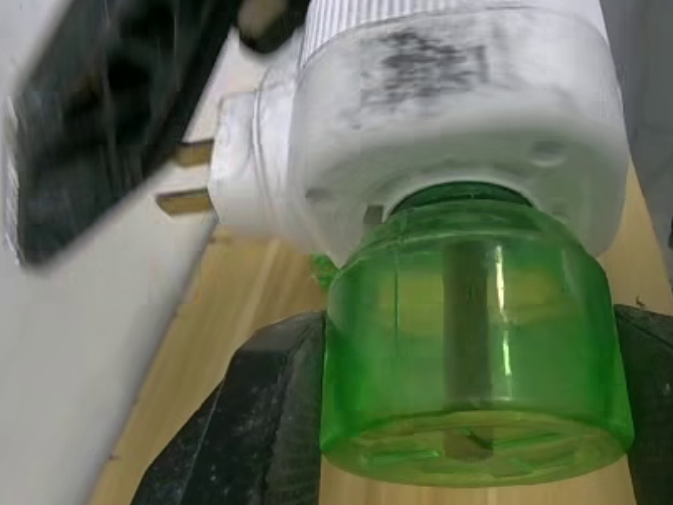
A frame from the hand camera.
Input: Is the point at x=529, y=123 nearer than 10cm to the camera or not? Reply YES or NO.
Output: YES
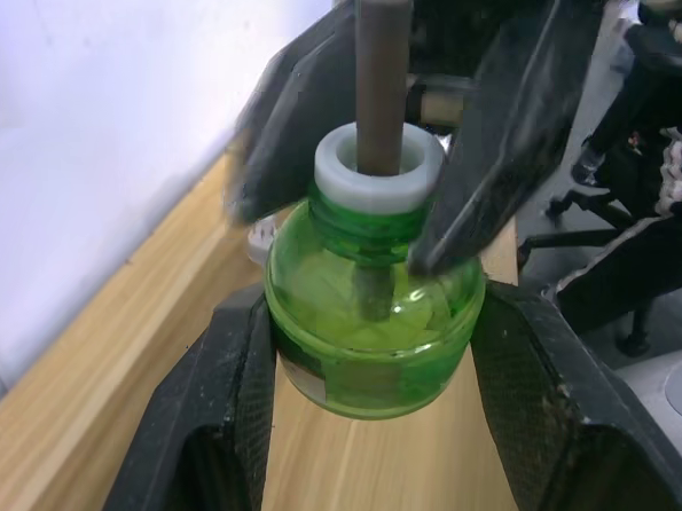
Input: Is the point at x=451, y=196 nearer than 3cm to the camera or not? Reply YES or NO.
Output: NO
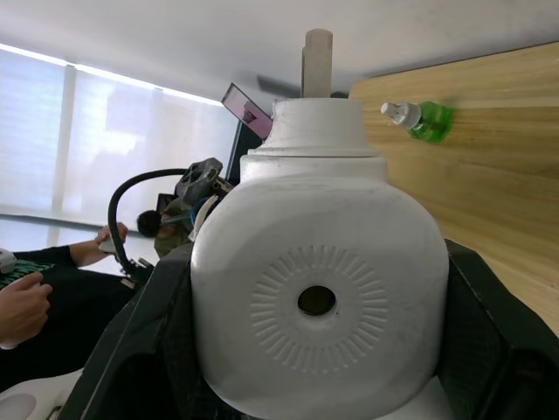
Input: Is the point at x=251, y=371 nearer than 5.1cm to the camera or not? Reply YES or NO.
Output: NO
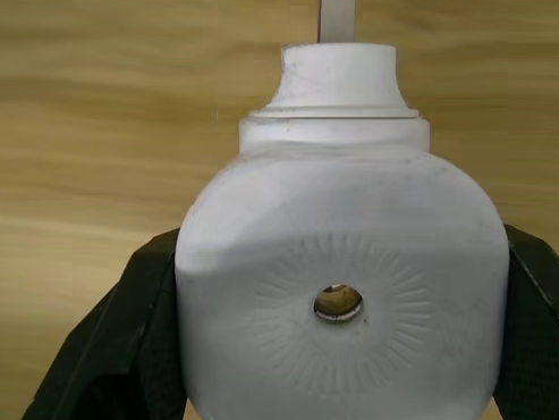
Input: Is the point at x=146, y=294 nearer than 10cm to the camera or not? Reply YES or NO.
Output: YES
